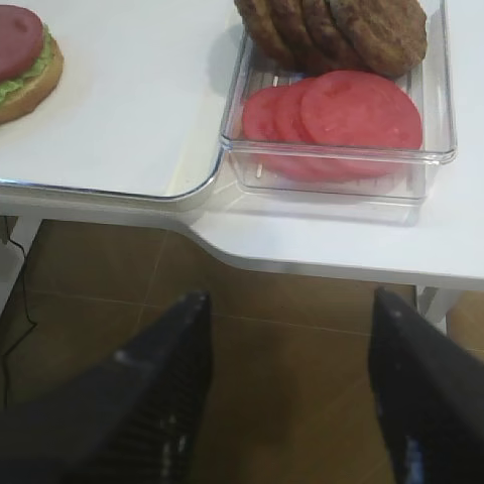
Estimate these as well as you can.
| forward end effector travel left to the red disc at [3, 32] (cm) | 28.0 |
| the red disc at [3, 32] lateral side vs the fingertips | left |
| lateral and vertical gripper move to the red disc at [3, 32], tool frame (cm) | left by 20.6; up by 6.7 |
